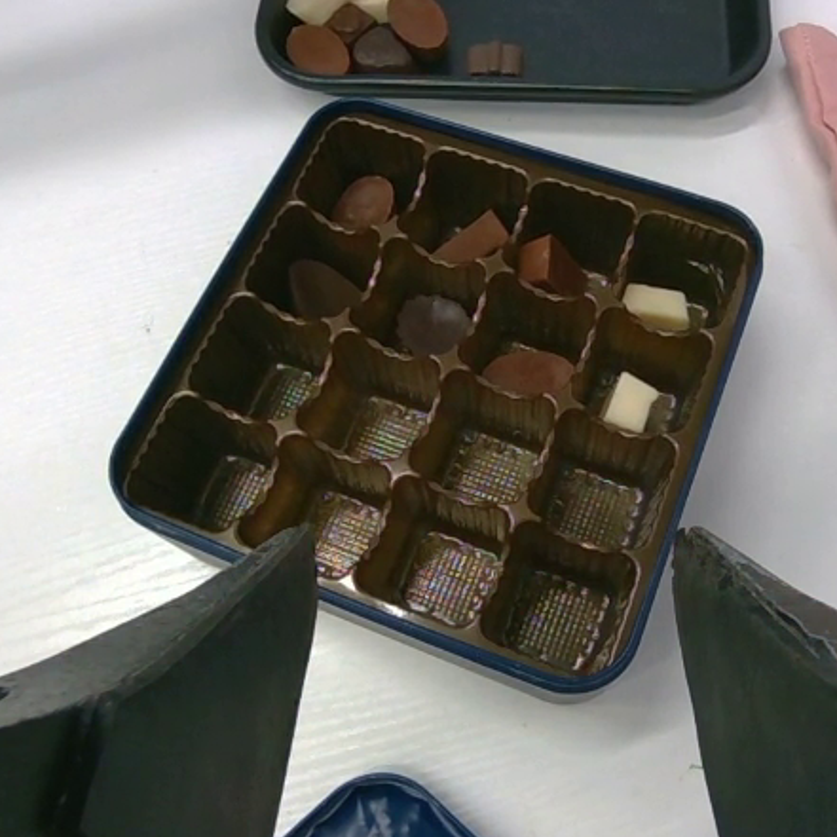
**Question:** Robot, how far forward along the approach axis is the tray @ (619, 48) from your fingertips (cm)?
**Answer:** About 32.4 centimeters.

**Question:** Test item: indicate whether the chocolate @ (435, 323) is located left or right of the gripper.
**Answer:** Pretty sure it's left.

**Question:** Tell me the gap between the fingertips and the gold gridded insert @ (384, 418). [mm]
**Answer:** That's about 183 millimeters.

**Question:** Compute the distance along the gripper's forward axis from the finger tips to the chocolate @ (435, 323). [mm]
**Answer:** About 163 millimeters along the axis.

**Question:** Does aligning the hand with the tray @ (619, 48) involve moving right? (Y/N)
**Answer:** Y

